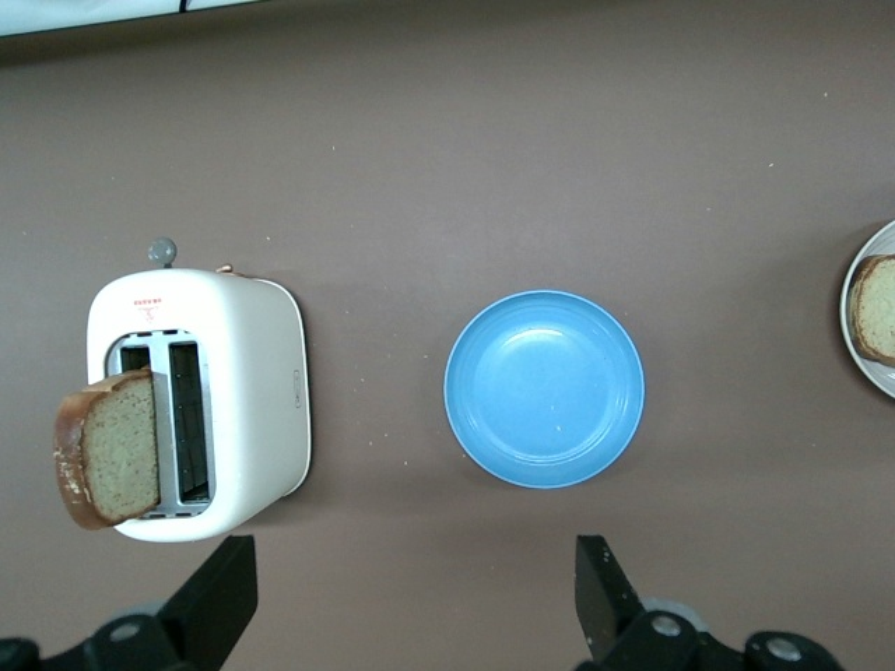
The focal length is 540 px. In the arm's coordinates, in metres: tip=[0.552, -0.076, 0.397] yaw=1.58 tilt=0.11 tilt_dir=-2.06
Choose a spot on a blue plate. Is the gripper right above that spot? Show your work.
Blue plate: at (546, 371)
Going straight down, the gripper lands at: (481, 388)
Gap right in the image: about 0.066 m
Gap up in the image: about 0.016 m
Image right, in the arm's axes = (cos(yaw), sin(yaw)) = (cos(1.58), sin(1.58)) = (-0.009, 1.000)
Image up, in the arm's axes = (-sin(yaw), cos(yaw)) = (-1.000, -0.009)
Move = gap right * image right + gap up * image up = 0.066 * (-0.009, 1.000) + 0.016 * (-1.000, -0.009) = (-0.017, 0.066) m
Target = tip + move = (0.552, -0.076) + (-0.017, 0.066) = (0.535, -0.010) m
Length of the move = sqrt((-0.017)^2 + 0.066^2) = 0.068 m
Lined up (within 0.02 m)? 0.068 >= 0.02, so no
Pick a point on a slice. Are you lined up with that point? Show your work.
Slice: at (104, 446)
Going straight down, the gripper lands at: (481, 388)
Gap right in the image: about -0.256 m
Gap up in the image: about -0.015 m
Image right, in the arm's axes = (cos(yaw), sin(yaw)) = (cos(1.58), sin(1.58)) = (-0.009, 1.000)
Image up, in the arm's axes = (-sin(yaw), cos(yaw)) = (-1.000, -0.009)
Move = gap right * image right + gap up * image up = -0.256 * (-0.009, 1.000) + (-0.015) * (-1.000, -0.009) = (0.017, -0.256) m
Target = tip + move = (0.552, -0.076) + (0.017, -0.256) = (0.569, -0.332) m
Length of the move = sqrt(0.017^2 + (-0.256)^2) = 0.257 m
Lined up (within 0.02 m)? 0.257 >= 0.02, so no
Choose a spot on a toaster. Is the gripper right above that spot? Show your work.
Toaster: at (218, 334)
Going straight down, the gripper lands at: (481, 388)
Gap right in the image: about -0.200 m
Gap up in the image: about 0.062 m
Image right, in the arm's axes = (cos(yaw), sin(yaw)) = (cos(1.58), sin(1.58)) = (-0.009, 1.000)
Image up, in the arm's axes = (-sin(yaw), cos(yaw)) = (-1.000, -0.009)
Move = gap right * image right + gap up * image up = -0.200 * (-0.009, 1.000) + 0.062 * (-1.000, -0.009) = (-0.060, -0.201) m
Target = tip + move = (0.552, -0.076) + (-0.060, -0.201) = (0.492, -0.277) m
Length of the move = sqrt((-0.060)^2 + (-0.201)^2) = 0.210 m
Lined up (within 0.02 m)? 0.210 >= 0.02, so no
